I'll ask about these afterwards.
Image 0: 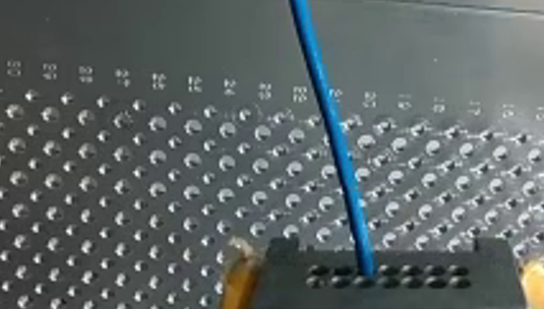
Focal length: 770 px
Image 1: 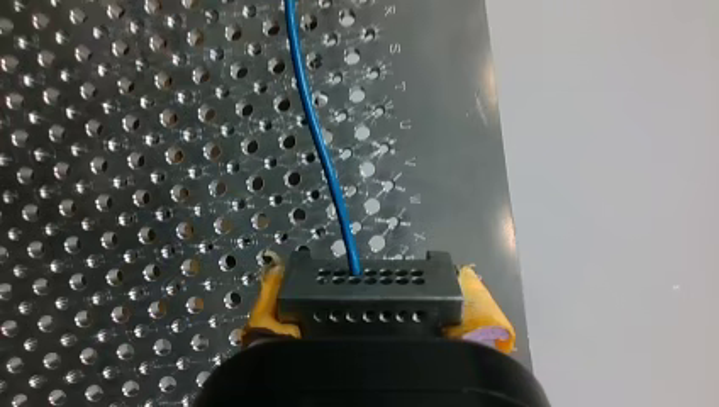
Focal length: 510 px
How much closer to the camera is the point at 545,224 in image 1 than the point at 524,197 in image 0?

0.168 meters

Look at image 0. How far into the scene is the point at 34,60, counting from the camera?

Approx. 0.455 meters

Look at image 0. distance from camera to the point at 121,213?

Approx. 0.476 meters

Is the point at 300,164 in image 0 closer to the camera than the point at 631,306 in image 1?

No

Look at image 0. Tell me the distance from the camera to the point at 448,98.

Approx. 0.431 meters

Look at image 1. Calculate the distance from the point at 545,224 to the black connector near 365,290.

Approx. 0.179 meters

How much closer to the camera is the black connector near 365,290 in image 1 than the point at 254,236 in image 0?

0.345 meters

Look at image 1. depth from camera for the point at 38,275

Approx. 0.274 meters

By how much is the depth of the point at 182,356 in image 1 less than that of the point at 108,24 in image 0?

0.171 meters

